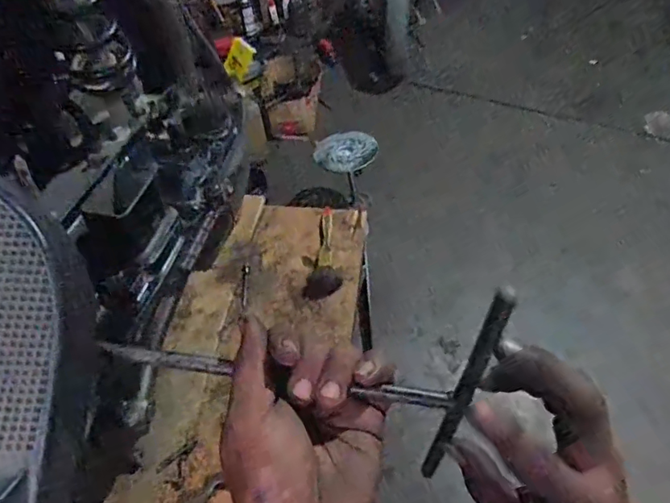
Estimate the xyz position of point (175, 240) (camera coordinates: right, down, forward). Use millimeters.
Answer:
(-132, -9, 414)

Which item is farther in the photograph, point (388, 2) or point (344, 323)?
point (388, 2)

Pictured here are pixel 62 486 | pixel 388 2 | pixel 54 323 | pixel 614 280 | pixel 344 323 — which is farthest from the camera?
pixel 388 2

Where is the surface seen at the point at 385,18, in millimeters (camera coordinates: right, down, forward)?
(200, -927, 1990)

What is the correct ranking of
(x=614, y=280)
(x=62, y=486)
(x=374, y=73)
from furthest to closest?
(x=374, y=73), (x=614, y=280), (x=62, y=486)

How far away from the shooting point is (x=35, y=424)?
0.218m

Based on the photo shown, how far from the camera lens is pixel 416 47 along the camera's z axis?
219.4 centimetres

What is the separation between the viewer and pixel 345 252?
2.558 feet

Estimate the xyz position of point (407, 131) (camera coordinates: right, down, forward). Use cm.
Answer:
(34.1, -56.6, 237.0)

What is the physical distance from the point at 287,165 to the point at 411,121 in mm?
685

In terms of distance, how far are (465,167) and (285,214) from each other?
1666mm

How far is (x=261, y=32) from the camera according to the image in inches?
95.27

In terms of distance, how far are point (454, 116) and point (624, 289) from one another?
1.132m

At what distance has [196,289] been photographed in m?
0.757

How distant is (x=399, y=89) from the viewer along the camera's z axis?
232.2 centimetres

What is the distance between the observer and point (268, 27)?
2427 millimetres

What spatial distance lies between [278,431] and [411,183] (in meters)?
2.275

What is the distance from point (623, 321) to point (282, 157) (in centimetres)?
133.8

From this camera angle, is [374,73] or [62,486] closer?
[62,486]

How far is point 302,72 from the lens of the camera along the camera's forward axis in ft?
6.554

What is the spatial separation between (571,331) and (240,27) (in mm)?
1941

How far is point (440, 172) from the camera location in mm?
2378
